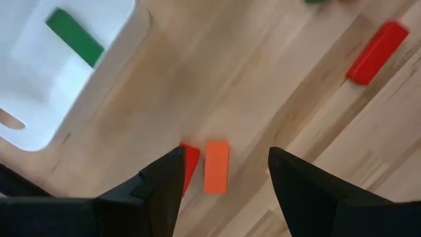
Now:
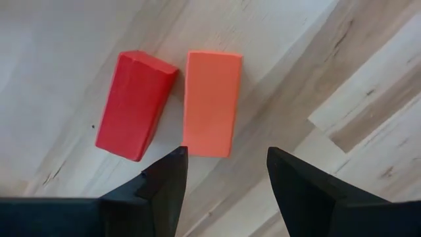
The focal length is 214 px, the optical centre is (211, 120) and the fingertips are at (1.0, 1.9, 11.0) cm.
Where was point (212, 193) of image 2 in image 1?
[218, 214]
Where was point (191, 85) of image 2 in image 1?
[208, 160]
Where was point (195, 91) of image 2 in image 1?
[210, 162]
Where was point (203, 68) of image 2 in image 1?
[213, 152]
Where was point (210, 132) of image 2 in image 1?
[216, 182]
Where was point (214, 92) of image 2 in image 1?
[218, 163]
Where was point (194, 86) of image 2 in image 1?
[209, 160]
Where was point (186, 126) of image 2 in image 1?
[205, 179]
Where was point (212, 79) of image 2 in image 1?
[217, 157]
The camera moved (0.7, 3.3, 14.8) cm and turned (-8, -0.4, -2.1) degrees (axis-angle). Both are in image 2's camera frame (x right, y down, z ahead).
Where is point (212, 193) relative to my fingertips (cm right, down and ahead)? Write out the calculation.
Same point in image 1: (218, 214)
Lens distortion: small, but the shift is too small to rely on once the turn is undone
Estimated depth ~ 16.5 cm
Right of the camera = (x - centre x) * depth / focal length = (212 - 211) * 16.5 / 214 = 0.1 cm
Down from the camera = (y - centre y) * depth / focal length = (193 - 120) * 16.5 / 214 = 5.6 cm
Offset = (right, down, depth) - fingertips = (0.1, 5.6, 16.5) - (1.0, 1.9, 11.0) = (-0.9, 3.7, 5.5) cm
Between the fingers? no
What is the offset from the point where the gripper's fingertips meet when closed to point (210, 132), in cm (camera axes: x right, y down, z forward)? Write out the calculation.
Same point in image 1: (216, 182)
Lens distortion: small
Without the rotation = (216, 182) rotated by (8, 0.4, 2.1) degrees = (216, 151)
Parallax in y = 151 - 132 = 19 px
Pixels from centre = 151 - 120 = 31 px
Depth = (focal length * move down - pixels from centre * move ahead) / parallax = (214 * 3.3 - 31 * 14.8) / 19 = (706.2 - 458.8) / 19 = 247.4 / 19 = 13.0 cm
Right of the camera = (x - centre x) * depth / focal length = (210 - 211) * 13.0 / 214 = -0.1 cm
Down from the camera = (y - centre y) * depth / focal length = (132 - 120) * 13.0 / 214 = 0.7 cm
Offset = (right, down, depth) - fingertips = (-0.1, 0.7, 13.0) - (1.0, 1.9, 11.0) = (-1.1, -1.2, 2.0) cm
Between the fingers? no
